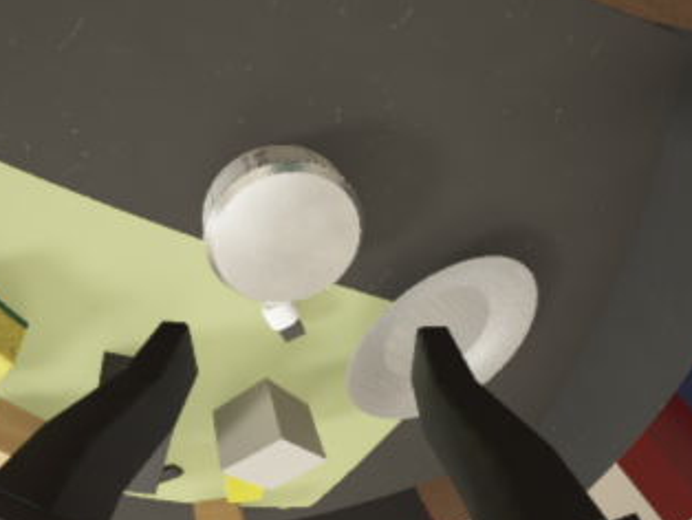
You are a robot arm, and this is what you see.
Q1. please estimate depth for the plug at <285, 320>
Tell me briefly.
A1. Close to 258 mm.

Q2. Estimate how far from the lens the spot at pixel <9, 439> is. Tell me briefly.
A2. Somewhere near 224 mm.

Q3. depth of the can at <280, 225>
Tell me briefly.
A3. Depth: 200 mm.

Q4. Need depth of the plate at <461, 302> from the camera. Tell me briefly.
A4. Approximately 329 mm.

Q5. Which one is less deep in the scene, the spot at pixel <261, 197> or the spot at pixel <435, 219>? Answer in a sentence.
A5. That's the spot at pixel <261, 197>.

Q6. Give the depth of the cube at <267, 435> relative to the camera. Tell me briefly.
A6. Looks like 270 mm.

Q7. Which is the more faraway one, the spot at pixel <120, 247> or the spot at pixel <104, 150>? Tell me briefly.
A7. Looks like the spot at pixel <120, 247>.

Q8. For this image, determine the depth of the spot at pixel <567, 12>. Answer in a sentence.
A8. It's 220 mm away.

